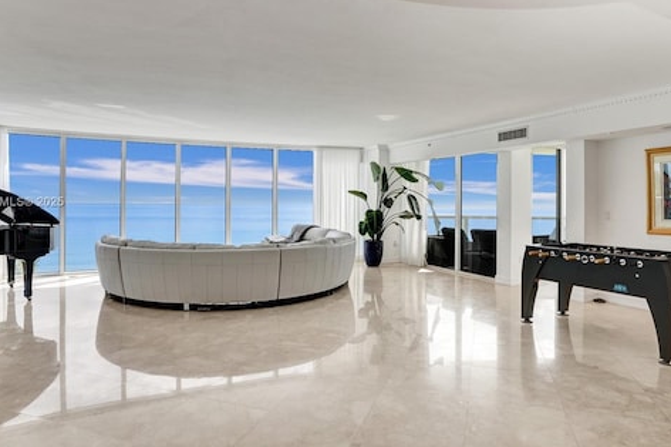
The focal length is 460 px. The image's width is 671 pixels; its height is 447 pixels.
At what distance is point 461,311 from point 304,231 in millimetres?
3659

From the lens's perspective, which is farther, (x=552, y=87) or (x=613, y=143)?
(x=613, y=143)

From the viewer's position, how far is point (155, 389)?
321 centimetres

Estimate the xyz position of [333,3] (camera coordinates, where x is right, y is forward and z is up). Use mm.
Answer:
(-13, 2791, 1376)

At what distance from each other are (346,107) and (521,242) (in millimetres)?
3713

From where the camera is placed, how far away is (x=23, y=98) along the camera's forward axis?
545cm

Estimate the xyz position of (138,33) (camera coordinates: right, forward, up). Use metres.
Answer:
(-1.46, 3.32, 1.41)

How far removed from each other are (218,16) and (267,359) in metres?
2.64

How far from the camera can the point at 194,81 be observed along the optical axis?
15.4 feet

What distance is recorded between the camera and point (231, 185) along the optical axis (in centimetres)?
956

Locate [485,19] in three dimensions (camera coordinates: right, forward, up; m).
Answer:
(1.01, 3.02, 1.38)

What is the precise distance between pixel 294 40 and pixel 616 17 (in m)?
2.25

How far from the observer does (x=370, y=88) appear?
16.2ft

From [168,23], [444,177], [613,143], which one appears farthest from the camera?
[444,177]

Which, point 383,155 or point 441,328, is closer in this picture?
point 441,328

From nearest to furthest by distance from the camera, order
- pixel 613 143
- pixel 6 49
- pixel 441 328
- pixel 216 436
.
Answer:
1. pixel 216 436
2. pixel 6 49
3. pixel 441 328
4. pixel 613 143

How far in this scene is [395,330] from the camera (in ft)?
15.3

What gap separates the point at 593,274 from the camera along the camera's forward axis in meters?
4.26

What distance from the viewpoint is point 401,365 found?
3.66 m

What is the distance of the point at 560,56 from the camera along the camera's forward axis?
3.80 meters

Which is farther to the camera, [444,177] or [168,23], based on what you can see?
[444,177]

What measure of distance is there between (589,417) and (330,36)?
3.06 m

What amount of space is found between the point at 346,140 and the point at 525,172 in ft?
11.3
